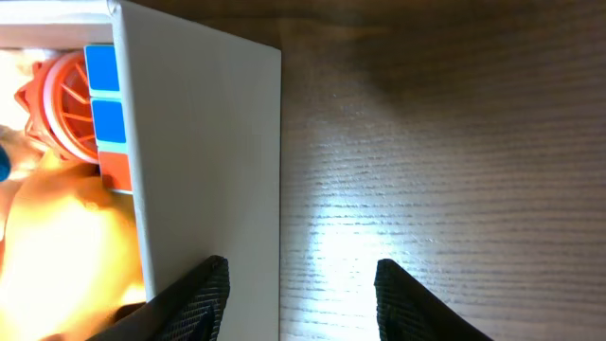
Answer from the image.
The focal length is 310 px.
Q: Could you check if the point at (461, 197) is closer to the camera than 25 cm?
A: Yes
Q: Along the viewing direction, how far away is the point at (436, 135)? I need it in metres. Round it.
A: 0.14 m
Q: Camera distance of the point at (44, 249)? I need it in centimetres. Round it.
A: 15 cm
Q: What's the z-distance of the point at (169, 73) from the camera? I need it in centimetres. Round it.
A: 9 cm
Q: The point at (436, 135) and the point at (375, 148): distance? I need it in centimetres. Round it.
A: 3 cm
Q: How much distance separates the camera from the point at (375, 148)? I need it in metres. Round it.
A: 0.15 m
